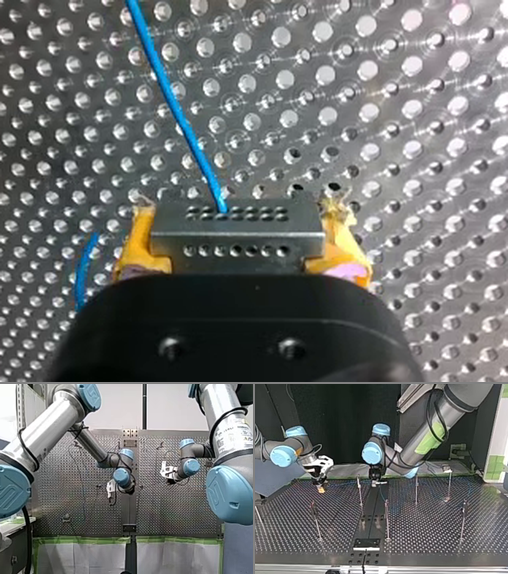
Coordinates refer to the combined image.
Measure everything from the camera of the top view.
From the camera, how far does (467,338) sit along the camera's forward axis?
29.4cm

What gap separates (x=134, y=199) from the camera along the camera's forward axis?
0.314m

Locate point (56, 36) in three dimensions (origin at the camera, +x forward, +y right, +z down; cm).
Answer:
(28.6, -11.8, -9.2)

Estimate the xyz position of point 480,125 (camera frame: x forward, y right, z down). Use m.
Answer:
(0.249, 0.115, -0.033)

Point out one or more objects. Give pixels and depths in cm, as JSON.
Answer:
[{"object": "connector", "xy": [234, 239], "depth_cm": 12.1}]

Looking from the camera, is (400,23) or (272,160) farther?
(272,160)

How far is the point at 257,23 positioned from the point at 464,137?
4.85 inches

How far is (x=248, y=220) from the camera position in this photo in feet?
0.414

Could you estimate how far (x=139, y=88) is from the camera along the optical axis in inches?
11.23

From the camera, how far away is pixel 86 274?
0.343m

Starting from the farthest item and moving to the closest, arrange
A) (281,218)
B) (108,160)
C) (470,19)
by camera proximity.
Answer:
(108,160) > (470,19) > (281,218)

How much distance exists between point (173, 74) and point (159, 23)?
0.092ft

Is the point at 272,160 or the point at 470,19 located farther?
the point at 272,160

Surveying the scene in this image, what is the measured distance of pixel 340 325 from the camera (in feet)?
0.259

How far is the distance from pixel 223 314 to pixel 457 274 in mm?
235

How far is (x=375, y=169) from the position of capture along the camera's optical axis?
269 millimetres

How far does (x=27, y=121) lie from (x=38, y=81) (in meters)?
0.029

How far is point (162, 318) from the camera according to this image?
0.261 feet
